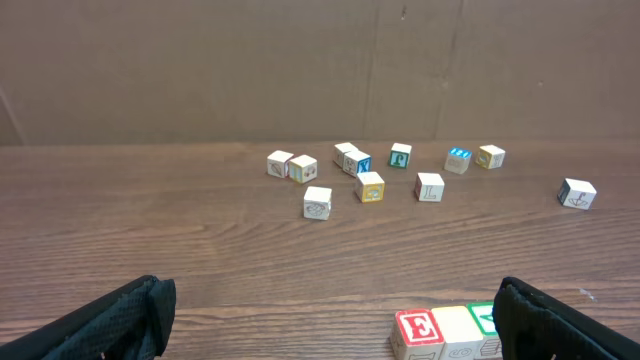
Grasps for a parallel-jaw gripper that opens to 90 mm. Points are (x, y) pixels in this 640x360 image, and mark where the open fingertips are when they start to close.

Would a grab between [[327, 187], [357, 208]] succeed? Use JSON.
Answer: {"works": false, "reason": "misses"}

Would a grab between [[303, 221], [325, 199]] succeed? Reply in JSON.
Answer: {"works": true}

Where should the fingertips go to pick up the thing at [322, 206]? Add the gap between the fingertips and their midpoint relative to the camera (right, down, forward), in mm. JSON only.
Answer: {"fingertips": [[297, 207], [338, 213]], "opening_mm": 53, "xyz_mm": [-4, 37, 412]}

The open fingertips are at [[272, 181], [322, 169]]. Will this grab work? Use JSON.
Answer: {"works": true}

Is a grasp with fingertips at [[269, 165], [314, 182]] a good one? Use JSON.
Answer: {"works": true}

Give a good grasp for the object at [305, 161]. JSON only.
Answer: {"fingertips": [[265, 169], [319, 178]]}

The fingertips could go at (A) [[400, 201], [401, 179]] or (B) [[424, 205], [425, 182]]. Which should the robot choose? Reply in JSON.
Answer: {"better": "B", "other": "misses"}

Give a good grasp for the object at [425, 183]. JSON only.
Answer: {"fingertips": [[410, 196], [448, 196]]}

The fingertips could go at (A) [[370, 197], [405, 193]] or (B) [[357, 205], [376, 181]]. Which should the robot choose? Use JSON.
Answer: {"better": "B", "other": "finger_hits_object"}

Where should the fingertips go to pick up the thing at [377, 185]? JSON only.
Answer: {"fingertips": [[350, 194], [385, 191]]}

